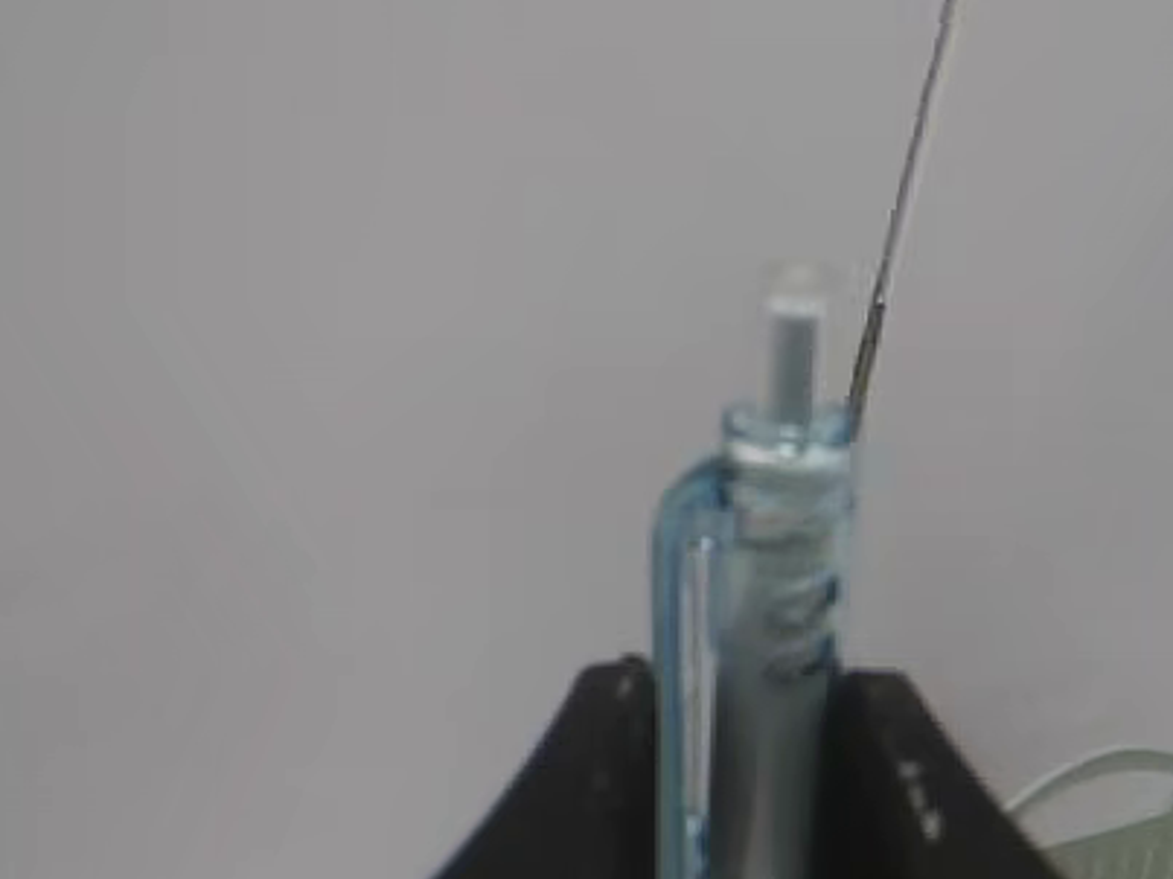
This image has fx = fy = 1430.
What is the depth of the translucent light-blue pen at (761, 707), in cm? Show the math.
Physical size ≈ 1.3 cm
Opposite edges: (659, 701), (825, 712)
Size in the image = √((825 - 659)² + (712 - 701)²) = 166 px
Distance = focal length × physical size / size in the image = 1430 × 1.3 / 166 = 11.2 cm
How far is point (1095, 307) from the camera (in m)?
0.418
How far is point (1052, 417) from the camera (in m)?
0.425
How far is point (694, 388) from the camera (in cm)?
35.0
